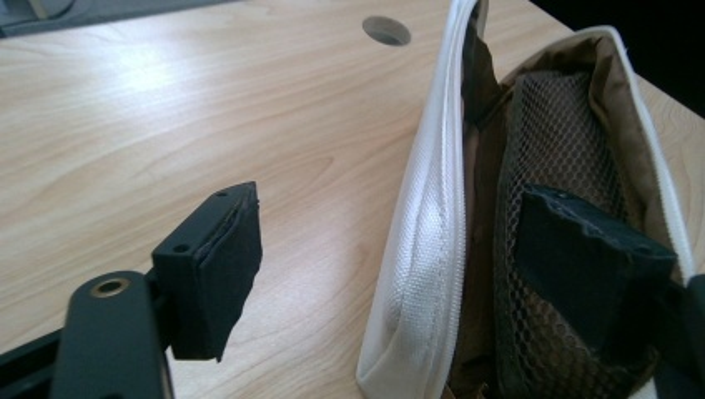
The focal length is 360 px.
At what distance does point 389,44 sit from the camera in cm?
33.5

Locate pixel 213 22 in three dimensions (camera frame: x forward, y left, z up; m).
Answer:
(0.295, 0.114, 0.146)

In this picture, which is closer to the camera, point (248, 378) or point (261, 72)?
point (248, 378)

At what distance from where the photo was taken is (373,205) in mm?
224

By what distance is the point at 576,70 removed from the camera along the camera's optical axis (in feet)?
0.618

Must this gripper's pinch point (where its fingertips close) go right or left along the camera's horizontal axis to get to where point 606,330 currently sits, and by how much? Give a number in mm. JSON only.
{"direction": "right", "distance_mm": 39}

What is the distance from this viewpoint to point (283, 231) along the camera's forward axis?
20.0cm

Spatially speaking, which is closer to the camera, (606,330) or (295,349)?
(606,330)

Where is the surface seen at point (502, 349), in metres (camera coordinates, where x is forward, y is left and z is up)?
(0.149, -0.062, -0.062)

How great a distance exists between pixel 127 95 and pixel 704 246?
427mm

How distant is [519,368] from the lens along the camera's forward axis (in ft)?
0.459

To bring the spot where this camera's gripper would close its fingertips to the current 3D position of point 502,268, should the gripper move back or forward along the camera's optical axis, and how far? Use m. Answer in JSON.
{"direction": "forward", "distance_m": 0.047}

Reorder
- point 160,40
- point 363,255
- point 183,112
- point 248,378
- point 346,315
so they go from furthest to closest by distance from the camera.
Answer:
point 160,40, point 183,112, point 363,255, point 346,315, point 248,378

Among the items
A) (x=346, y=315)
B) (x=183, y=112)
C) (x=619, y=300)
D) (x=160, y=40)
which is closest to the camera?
(x=619, y=300)

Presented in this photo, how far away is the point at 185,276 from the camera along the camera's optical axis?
2.65 inches

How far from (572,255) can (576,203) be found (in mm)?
14

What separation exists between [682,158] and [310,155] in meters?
0.352

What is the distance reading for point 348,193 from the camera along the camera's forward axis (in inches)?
8.86

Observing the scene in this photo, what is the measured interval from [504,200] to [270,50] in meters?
0.216

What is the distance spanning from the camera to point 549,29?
1.427 ft

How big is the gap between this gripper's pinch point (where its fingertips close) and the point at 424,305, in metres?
0.028

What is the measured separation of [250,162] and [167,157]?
0.047 metres

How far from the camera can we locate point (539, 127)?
18.5 centimetres

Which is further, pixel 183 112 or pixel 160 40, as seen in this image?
pixel 160 40

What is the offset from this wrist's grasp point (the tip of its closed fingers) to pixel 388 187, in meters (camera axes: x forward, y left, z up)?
(0.121, -0.013, 0.016)

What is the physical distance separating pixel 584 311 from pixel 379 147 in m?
0.193

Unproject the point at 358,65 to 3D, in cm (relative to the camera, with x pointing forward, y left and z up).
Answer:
(30.4, -0.5, 11.3)
